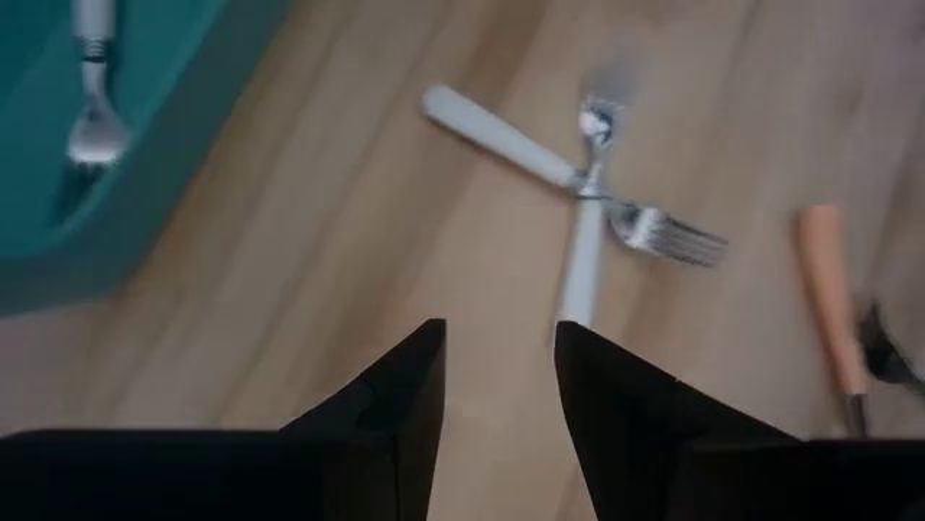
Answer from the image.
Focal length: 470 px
To drag a cursor across this photo from the white handle seen at column 451, row 109 to the orange handle seen at column 820, row 226, which way would you move the mouse, right or left? Answer in JSON.
=> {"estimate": "right"}
To shove the orange handle seen at column 820, row 226 toward the middle of the image, which side of it do you press on, left or right? Answer in JSON.
=> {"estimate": "right"}
